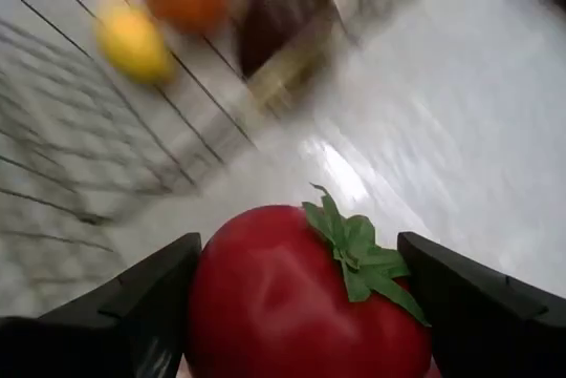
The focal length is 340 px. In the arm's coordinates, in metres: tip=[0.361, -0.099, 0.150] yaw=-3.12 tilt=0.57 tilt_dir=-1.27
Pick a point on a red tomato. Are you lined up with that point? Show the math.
Red tomato: at (306, 299)
Going straight down, the gripper lands at: (303, 250)
Offset right in the image: about 0.003 m
Offset up in the image: about -0.011 m
Image right, in the arm's axes = (cos(yaw), sin(yaw)) = (cos(-3.12), sin(-3.12)) = (-1.000, -0.022)
Image up, in the arm's axes = (-sin(yaw), cos(yaw)) = (0.022, -1.000)
Move = offset right * image right + offset up * image up = 0.003 * (-1.000, -0.022) + (-0.011) * (0.022, -1.000) = (-0.003, 0.011) m
Target = tip + move = (0.361, -0.099) + (-0.003, 0.011) = (0.358, -0.088) m
Distance to move = sqrt((-0.003)^2 + 0.011^2) = 0.011 m
Lined up (within 0.02 m)? 0.011 < 0.02, so yes
